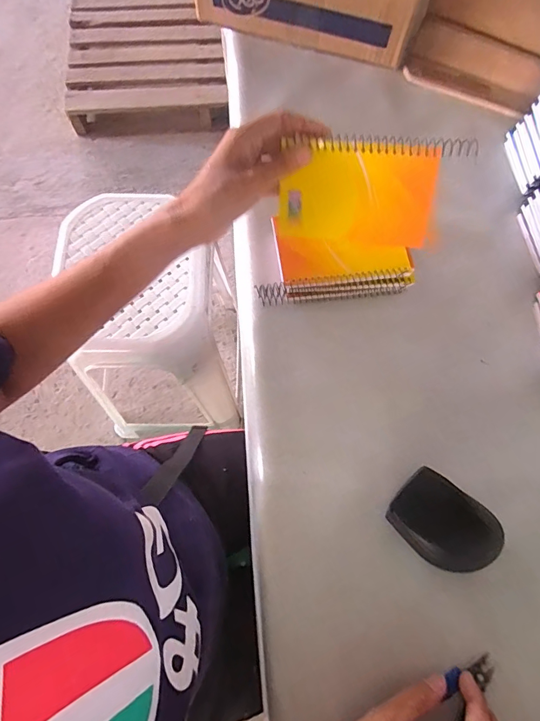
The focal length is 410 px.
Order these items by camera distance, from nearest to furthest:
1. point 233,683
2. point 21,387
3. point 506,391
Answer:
point 21,387 → point 506,391 → point 233,683

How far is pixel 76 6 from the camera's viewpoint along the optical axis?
1426mm

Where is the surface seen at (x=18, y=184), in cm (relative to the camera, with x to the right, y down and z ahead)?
(-83.4, -58.5, 137.2)

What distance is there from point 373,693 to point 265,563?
123 mm

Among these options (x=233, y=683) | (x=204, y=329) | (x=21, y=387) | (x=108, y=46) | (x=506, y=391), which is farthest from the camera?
(x=108, y=46)

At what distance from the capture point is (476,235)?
1.575 ft

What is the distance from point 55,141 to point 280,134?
1415mm

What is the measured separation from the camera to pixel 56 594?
0.674 ft

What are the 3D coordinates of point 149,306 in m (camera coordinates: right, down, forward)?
(-0.203, -0.092, 0.697)

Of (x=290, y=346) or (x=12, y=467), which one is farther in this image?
(x=290, y=346)

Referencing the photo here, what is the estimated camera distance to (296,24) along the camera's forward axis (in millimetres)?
517

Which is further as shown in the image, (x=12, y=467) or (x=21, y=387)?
(x=21, y=387)

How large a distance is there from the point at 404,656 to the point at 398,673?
12 millimetres

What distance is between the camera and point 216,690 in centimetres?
45.8

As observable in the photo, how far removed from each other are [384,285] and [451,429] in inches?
6.17

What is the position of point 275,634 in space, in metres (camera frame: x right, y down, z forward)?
(0.004, 0.227, 0.343)

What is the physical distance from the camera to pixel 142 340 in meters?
0.682

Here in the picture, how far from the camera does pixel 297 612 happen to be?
0.347 m

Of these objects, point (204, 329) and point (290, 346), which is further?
point (204, 329)

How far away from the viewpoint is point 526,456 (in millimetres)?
392

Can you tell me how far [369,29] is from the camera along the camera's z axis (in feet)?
1.634

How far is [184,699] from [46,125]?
1.689 m

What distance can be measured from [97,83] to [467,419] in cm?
158.6
